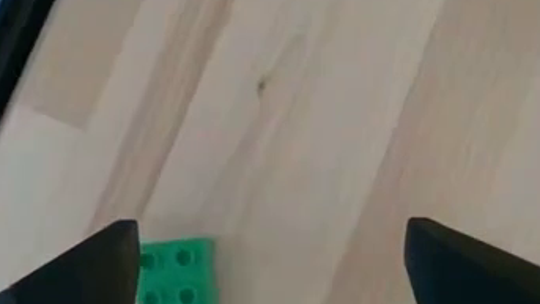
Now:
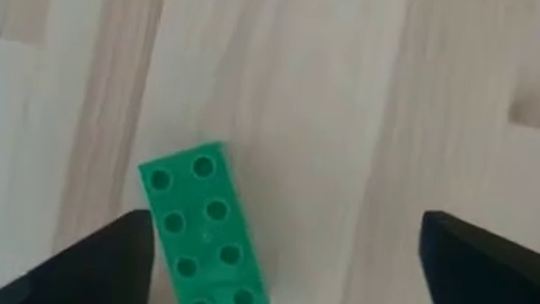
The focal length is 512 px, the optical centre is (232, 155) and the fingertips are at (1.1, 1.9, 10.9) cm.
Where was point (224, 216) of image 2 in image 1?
[192, 302]
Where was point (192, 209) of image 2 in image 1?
[168, 291]
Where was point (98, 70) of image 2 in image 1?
[123, 162]
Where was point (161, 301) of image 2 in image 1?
out of view
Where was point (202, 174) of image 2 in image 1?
[181, 263]
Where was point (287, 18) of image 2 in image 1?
[282, 144]
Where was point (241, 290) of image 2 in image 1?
out of view
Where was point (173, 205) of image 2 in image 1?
[153, 285]
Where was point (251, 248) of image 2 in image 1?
out of view
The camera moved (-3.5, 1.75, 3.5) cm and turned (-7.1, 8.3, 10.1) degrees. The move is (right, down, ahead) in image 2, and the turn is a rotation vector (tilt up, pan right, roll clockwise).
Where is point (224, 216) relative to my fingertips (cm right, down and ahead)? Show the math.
Same point in image 1: (192, 302)
Lens distortion: small
With the camera's turn undone = (192, 302) rotated by (7.1, -8.3, -10.1) degrees = (139, 249)
Shift in x = 139 - 224 = -85 px
Pixels from centre = 139 - 232 = -93 px
Depth = (focal length * move right - pixels from centre * move ahead) / shift = (512 * (-3.5) - (-93) * 3.5) / (-85) = (-1792 - (-325.5)) / (-85) = -1466.5 / (-85) = 17.3 cm
Right of the camera = (x - centre x) * depth / focal length = (224 - 232) * 17.3 / 512 = -0.3 cm
Down from the camera = (y - centre y) * depth / focal length = (216 - 155) * 17.3 / 512 = 2.1 cm
From the fingertips = (right, down, depth) - fingertips = (-0.3, 2.1, 17.3) - (1.1, 1.9, 10.9) = (-1.4, 0.2, 6.4) cm
Between the fingers? no
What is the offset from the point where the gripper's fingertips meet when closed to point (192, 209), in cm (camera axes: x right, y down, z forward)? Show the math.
Same point in image 1: (168, 291)
Lens distortion: small
With the camera's turn undone = (168, 291) rotated by (7.1, -8.3, -10.1) degrees = (113, 243)
Shift in x = 113 - 192 = -79 px
Pixels from centre = 113 - 232 = -119 px
Depth = (focal length * move right - pixels from centre * move ahead) / shift = (512 * (-3.5) - (-119) * 3.5) / (-79) = (-1792 - (-416.5)) / (-79) = -1375.5 / (-79) = 17.4 cm
Right of the camera = (x - centre x) * depth / focal length = (192 - 232) * 17.4 / 512 = -1.4 cm
Down from the camera = (y - centre y) * depth / focal length = (209 - 155) * 17.4 / 512 = 1.8 cm
From the fingertips = (right, down, depth) - fingertips = (-1.4, 1.8, 17.4) - (1.1, 1.9, 10.9) = (-2.5, -0.1, 6.5) cm
Between the fingers? no
